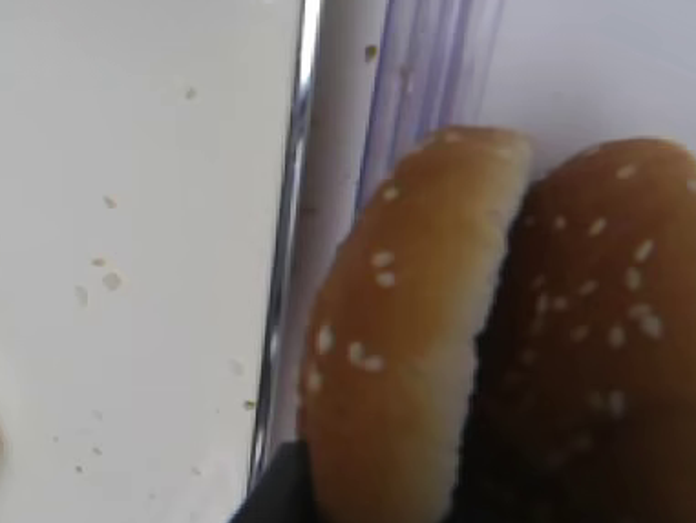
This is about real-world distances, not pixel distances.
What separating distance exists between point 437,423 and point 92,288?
130mm

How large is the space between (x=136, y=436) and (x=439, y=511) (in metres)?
0.141

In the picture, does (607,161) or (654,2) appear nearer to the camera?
(607,161)

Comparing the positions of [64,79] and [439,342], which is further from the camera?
[64,79]

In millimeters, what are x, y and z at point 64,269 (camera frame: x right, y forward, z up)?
(-64, 205, -2)

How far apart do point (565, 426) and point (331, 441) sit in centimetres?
3.0

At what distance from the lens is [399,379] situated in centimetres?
9.6

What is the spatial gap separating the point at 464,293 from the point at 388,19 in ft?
0.271

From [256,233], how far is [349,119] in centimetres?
3.2

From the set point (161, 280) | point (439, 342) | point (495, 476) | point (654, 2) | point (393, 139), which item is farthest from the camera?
point (161, 280)

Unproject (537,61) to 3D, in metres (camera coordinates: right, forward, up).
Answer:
(0.034, 0.161, 0.036)

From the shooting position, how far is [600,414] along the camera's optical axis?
106 millimetres

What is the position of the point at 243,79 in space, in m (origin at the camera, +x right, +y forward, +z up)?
(-0.020, 0.176, 0.036)

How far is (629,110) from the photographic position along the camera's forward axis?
16.0 centimetres

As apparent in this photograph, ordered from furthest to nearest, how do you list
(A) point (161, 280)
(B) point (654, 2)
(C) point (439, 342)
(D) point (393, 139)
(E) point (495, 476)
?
(A) point (161, 280) > (D) point (393, 139) > (B) point (654, 2) > (E) point (495, 476) > (C) point (439, 342)

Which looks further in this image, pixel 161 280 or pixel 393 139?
pixel 161 280

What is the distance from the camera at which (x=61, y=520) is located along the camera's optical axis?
23.8 cm

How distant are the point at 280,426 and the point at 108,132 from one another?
0.248 feet

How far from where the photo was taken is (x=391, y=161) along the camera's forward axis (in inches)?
6.91

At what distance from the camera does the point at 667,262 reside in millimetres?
103

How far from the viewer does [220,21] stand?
173mm

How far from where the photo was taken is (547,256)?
117 mm

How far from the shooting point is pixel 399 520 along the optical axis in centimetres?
9.7
